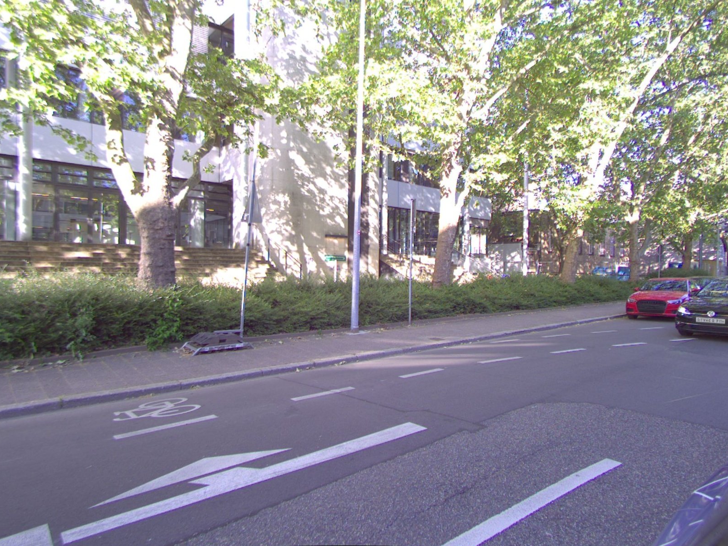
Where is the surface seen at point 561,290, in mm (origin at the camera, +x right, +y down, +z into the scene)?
(7903, 664, 18507)

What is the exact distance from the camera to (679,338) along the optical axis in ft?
34.9

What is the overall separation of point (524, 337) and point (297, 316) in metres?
5.32

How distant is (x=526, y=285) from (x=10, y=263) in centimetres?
1728

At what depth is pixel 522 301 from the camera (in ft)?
52.7

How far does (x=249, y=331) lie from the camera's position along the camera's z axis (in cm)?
907

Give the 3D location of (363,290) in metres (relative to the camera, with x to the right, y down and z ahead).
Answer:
(-0.02, 0.46, 12.23)

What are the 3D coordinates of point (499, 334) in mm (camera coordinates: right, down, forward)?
(3342, 1453, 11311)

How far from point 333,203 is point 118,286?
43.2 ft

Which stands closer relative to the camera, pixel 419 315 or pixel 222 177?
pixel 419 315

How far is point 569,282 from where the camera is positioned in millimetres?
19547

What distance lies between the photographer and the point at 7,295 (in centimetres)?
656

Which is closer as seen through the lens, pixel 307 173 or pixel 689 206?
pixel 307 173

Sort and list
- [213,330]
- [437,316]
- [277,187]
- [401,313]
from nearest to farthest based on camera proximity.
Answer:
[213,330] < [401,313] < [437,316] < [277,187]

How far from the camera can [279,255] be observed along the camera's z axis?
18918 mm

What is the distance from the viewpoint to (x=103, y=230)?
21.6 metres

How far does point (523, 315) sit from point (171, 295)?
35.7 feet

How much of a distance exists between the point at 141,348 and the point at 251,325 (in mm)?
2256

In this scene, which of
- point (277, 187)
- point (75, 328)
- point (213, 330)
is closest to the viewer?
point (75, 328)

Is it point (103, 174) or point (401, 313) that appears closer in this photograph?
point (401, 313)

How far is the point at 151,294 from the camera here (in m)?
8.05

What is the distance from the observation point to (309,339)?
30.6ft

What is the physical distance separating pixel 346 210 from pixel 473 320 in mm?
9799
